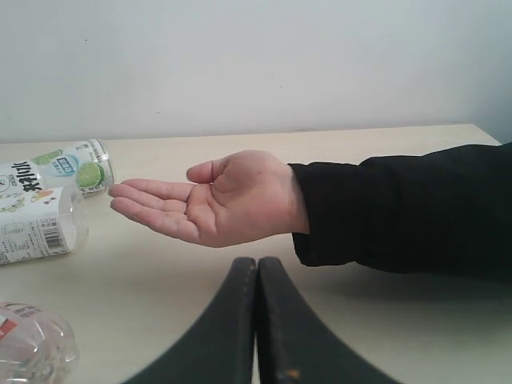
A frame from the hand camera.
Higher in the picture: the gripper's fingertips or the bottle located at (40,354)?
The gripper's fingertips.
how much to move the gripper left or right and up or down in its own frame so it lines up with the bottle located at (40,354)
17.5 centimeters to the left, 17.5 centimeters down.
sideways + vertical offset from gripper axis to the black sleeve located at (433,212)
12.4 centimeters to the right, 4.6 centimeters down.
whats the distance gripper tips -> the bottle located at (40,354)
29.2 centimeters.
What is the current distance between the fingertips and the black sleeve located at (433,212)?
19.9 centimeters.
